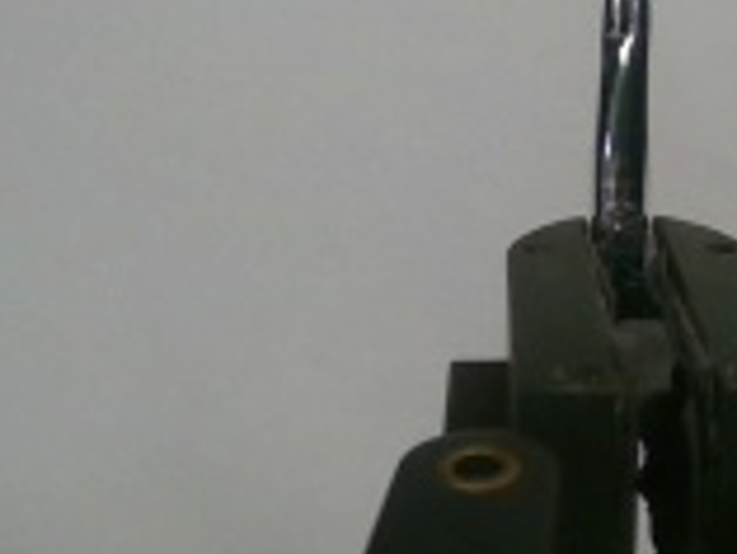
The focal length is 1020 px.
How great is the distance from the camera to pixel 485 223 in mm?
282

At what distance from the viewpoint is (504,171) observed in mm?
288

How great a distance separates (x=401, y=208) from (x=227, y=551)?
102 millimetres

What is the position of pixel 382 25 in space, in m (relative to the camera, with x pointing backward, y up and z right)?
(-0.321, 0.078, 0.006)

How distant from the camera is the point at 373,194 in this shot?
0.294 metres

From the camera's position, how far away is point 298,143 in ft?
1.010

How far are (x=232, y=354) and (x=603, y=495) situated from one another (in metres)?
0.208

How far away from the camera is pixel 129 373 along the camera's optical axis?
11.27 inches

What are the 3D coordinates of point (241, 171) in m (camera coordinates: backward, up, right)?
(-0.308, 0.031, -0.035)

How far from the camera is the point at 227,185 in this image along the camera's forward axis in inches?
12.06

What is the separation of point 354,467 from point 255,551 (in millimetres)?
31

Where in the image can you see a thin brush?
(617, 91)

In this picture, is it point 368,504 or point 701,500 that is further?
point 368,504

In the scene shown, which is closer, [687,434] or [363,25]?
[687,434]

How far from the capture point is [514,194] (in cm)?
28.4

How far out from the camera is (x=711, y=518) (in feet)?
0.250

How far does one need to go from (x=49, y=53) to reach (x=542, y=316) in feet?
0.948
